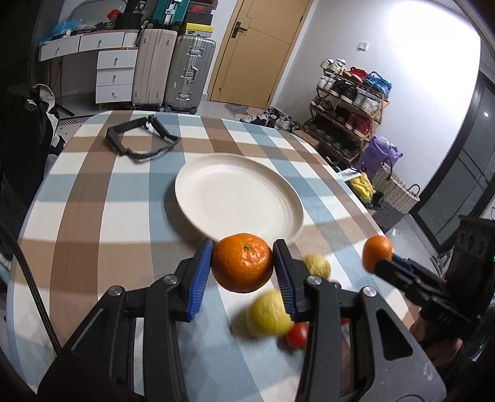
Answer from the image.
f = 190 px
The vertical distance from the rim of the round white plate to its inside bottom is 2.2 centimetres.
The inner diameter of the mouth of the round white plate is 18.0 centimetres.
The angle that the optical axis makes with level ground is 40°.
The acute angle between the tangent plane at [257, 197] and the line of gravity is 87°.
